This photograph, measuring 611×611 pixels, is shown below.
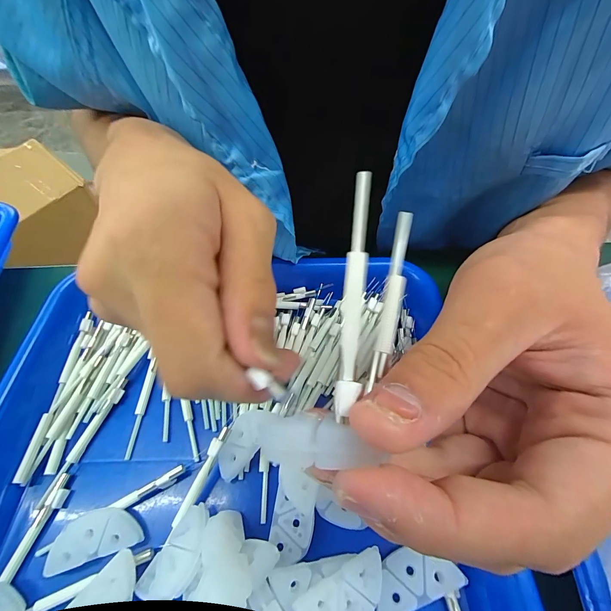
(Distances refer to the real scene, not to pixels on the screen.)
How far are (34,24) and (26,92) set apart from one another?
0.07 metres

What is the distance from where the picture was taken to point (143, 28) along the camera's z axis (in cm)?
13.6

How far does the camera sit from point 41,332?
187 millimetres

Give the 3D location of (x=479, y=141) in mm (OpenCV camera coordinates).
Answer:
(91, -86, 166)

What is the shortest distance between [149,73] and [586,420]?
8.89 inches

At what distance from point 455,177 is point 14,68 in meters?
0.30

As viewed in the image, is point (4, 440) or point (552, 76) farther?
point (4, 440)

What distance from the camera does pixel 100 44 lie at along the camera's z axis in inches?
6.92

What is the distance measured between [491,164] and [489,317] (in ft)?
0.42

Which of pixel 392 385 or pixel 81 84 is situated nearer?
pixel 392 385

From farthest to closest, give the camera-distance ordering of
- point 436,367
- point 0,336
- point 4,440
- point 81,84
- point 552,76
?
1. point 0,336
2. point 81,84
3. point 4,440
4. point 552,76
5. point 436,367

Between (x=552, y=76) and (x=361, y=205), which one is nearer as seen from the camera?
(x=361, y=205)

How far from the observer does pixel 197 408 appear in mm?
183

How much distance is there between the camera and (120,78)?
0.19m

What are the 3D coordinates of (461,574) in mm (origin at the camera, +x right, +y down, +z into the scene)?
(66, 114, 134)

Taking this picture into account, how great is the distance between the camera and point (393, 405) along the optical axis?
0.07 meters

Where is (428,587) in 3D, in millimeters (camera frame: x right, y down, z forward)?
(52, 119, 133)

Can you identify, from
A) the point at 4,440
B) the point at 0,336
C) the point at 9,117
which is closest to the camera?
the point at 4,440

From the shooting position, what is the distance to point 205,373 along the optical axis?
9.2 cm

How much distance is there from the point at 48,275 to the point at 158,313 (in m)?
0.23

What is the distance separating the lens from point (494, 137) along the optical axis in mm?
161

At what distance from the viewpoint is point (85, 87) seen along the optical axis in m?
0.20

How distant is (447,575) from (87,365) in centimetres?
21.5
